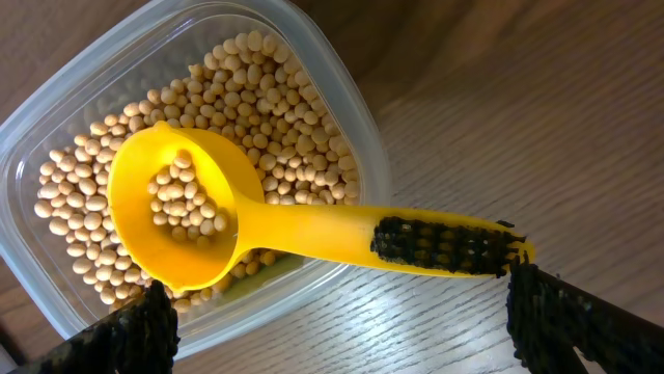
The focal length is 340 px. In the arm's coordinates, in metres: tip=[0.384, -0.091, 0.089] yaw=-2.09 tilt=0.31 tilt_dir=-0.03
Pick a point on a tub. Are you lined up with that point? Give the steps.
Tub: pixel (357, 124)
Going straight down, the gripper lands at: (341, 266)
Gap right in the picture ~ 0.005 m
Gap up in the picture ~ 0.052 m
Picture right, in the arm's axes = (cos(yaw), sin(yaw)) = (cos(-2.09), sin(-2.09)) = (-0.496, -0.868)
Picture up, in the arm's axes = (-sin(yaw), cos(yaw)) = (0.868, -0.496)
Move = gap right * picture right + gap up * picture up = 0.005 * (-0.496, -0.868) + 0.052 * (0.868, -0.496) = (0.043, -0.030) m
Goal = tip + move = (0.384, -0.091) + (0.043, -0.030) = (0.427, -0.121) m
Distance to move = sqrt(0.043**2 + (-0.030)**2) = 0.052 m
Lined up (within 0.02 m)? 0.052 >= 0.02, so no
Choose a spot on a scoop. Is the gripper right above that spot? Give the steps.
Scoop: pixel (310, 234)
Going straight down, the gripper lands at: (341, 266)
Gap right in the picture ~ -0.010 m
Gap up in the picture ~ 0.014 m
Picture right, in the arm's axes = (cos(yaw), sin(yaw)) = (cos(-2.09), sin(-2.09)) = (-0.496, -0.868)
Picture up, in the arm's axes = (-sin(yaw), cos(yaw)) = (0.868, -0.496)
Move = gap right * picture right + gap up * picture up = -0.010 * (-0.496, -0.868) + 0.014 * (0.868, -0.496) = (0.017, 0.002) m
Goal = tip + move = (0.384, -0.091) + (0.017, 0.002) = (0.401, -0.089) m
Distance to move = sqrt(0.017**2 + 0.002**2) = 0.017 m
Lined up (within 0.02 m)? 0.017 < 0.02, so yes
